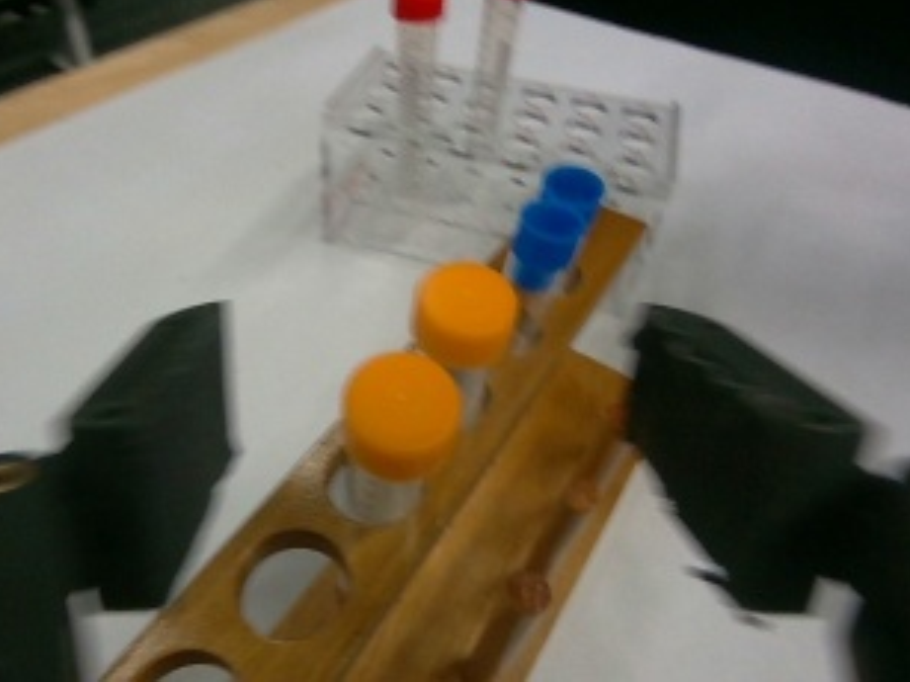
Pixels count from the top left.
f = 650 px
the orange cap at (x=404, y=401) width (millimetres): 20
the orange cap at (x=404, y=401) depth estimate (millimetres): 111
